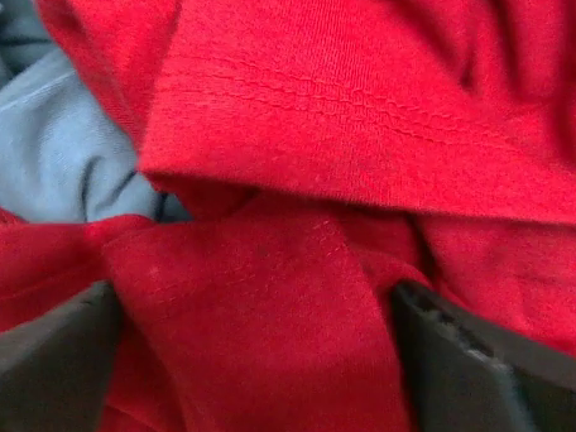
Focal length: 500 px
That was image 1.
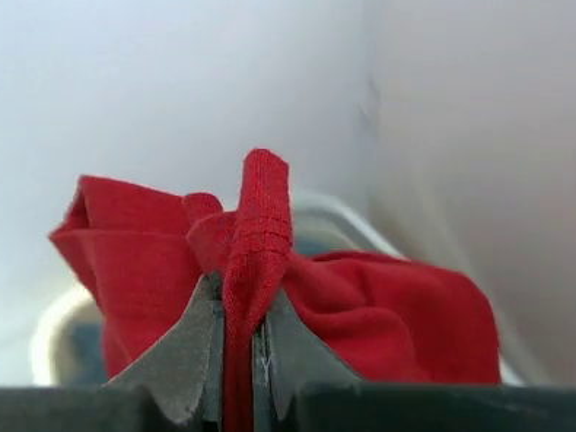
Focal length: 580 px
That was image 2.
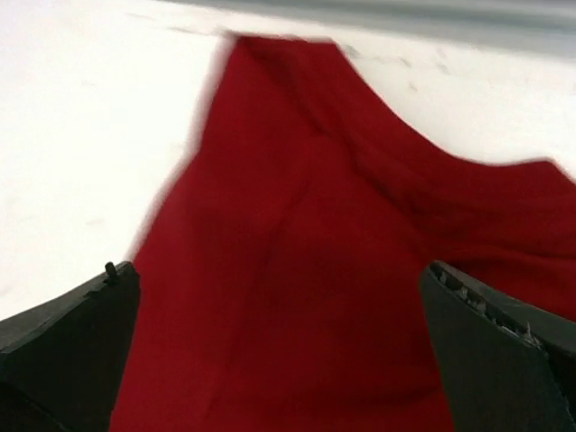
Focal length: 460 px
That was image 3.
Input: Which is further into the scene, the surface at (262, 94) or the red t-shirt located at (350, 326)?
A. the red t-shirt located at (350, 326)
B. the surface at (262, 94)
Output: B
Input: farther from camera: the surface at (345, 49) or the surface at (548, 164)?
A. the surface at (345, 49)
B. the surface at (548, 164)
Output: A
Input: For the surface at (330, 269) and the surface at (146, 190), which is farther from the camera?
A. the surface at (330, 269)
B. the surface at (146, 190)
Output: B
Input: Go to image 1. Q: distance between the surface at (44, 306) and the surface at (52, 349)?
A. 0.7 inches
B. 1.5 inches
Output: B
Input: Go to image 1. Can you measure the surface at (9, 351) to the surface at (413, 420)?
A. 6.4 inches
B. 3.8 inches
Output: B
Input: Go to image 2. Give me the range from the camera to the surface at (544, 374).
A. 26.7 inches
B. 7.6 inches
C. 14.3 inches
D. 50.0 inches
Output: C
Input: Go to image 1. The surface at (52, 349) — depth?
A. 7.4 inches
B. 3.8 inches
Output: B
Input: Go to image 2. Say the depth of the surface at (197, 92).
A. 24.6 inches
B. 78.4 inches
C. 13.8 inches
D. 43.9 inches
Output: C
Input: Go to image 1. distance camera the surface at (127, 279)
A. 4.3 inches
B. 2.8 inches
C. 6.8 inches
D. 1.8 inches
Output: A
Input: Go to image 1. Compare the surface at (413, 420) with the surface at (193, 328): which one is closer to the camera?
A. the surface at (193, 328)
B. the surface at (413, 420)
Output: A
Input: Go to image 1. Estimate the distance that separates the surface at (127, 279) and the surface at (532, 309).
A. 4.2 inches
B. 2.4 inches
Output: A
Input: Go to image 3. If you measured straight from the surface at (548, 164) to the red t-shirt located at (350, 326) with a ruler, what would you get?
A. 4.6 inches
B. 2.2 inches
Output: A
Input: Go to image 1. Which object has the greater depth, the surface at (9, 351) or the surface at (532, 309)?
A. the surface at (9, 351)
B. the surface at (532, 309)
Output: B
